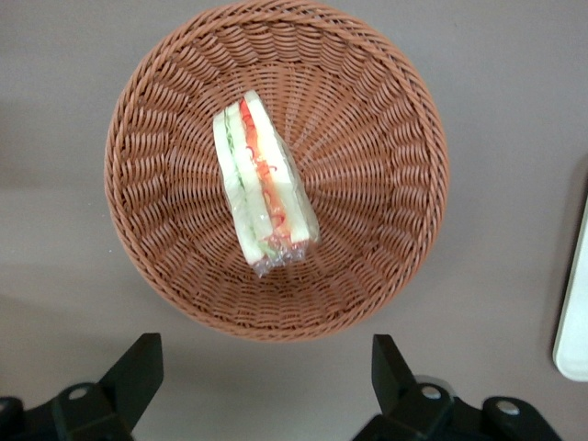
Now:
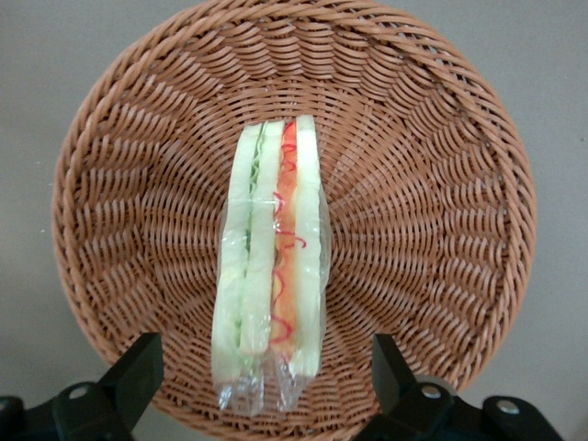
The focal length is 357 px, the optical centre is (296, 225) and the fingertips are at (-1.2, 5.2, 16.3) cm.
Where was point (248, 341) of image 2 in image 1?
[260, 233]
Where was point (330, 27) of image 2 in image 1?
[264, 24]
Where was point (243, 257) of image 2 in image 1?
[240, 191]
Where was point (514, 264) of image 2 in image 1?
[435, 181]
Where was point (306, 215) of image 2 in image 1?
[270, 151]
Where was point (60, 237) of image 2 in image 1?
[124, 238]
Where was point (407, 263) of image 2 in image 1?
[367, 195]
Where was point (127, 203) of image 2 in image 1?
[158, 204]
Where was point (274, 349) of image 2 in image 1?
[277, 231]
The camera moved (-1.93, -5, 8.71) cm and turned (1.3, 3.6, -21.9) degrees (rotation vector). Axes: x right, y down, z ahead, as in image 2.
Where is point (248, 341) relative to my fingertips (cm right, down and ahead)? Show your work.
In image 1: (260, 233)
Lens distortion: small
Without the rotation = (260, 233) rotated by (-1.3, -3.6, 21.9) degrees = (236, 223)
Parallax in y = 223 - 341 = -118 px
Pixels from centre = 223 - 225 = -2 px
Depth = (focal length * move down - pixels from centre * move ahead) / parallax = (357 * (-5) - (-2) * 8.71) / (-118) = (-1785 - (-17.42)) / (-118) = -1767.58 / (-118) = 15.0 cm
Right of the camera = (x - centre x) * depth / focal length = (248 - 296) * 15.0 / 357 = -2.0 cm
Down from the camera = (y - centre y) * depth / focal length = (341 - 225) * 15.0 / 357 = 4.9 cm
From the fingertips = (right, down, depth) - fingertips = (-2.0, 4.9, 15.0) - (-1.2, 5.2, 16.3) = (-0.8, -0.3, -1.3) cm
Between the fingers? yes
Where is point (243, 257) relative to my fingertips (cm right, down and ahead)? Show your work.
In image 1: (240, 191)
Lens distortion: small
Without the rotation = (240, 191) rotated by (-1.3, -3.6, 21.9) degrees = (233, 176)
Parallax in y = 176 - 257 = -81 px
Pixels from centre = 176 - 225 = -49 px
Depth = (focal length * move down - pixels from centre * move ahead) / parallax = (357 * (-5) - (-49) * 8.71) / (-81) = (-1785 - (-426.79)) / (-81) = -1358.21 / (-81) = 16.8 cm
Right of the camera = (x - centre x) * depth / focal length = (243 - 296) * 16.8 / 357 = -2.5 cm
Down from the camera = (y - centre y) * depth / focal length = (257 - 225) * 16.8 / 357 = 1.5 cm
From the fingertips = (right, down, depth) - fingertips = (-2.5, 1.5, 16.8) - (-1.2, 5.2, 16.3) = (-1.3, -3.7, 0.5) cm
Between the fingers? no
